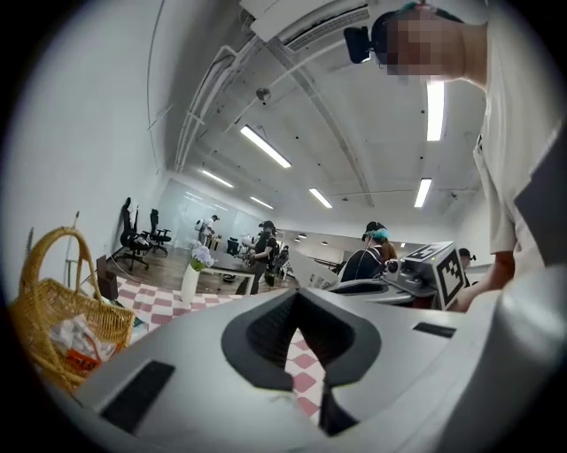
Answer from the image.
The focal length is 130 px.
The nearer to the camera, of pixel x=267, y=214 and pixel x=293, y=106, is pixel x=293, y=106.
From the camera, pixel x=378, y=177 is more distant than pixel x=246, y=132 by 1.13 meters.
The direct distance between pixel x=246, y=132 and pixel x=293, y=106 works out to 0.98 meters.
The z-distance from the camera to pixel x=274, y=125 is 2.50 meters.
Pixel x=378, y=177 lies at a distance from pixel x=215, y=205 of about 5.46 meters.
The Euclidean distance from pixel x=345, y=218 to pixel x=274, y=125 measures 3.80 meters.
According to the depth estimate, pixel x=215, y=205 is 4.70 meters from the camera.
